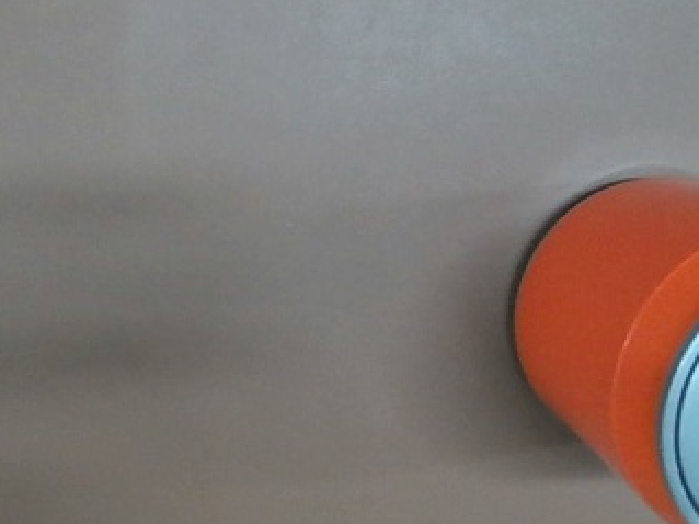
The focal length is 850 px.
viewer distance to point <259, 340> (m) = 0.578
point <605, 351> distance from viewpoint (m) = 0.449
point <204, 183> distance from lens (m) = 0.553
lens-to-point <619, 522> distance (m) = 0.635
point <434, 415> distance to camera (m) = 0.603
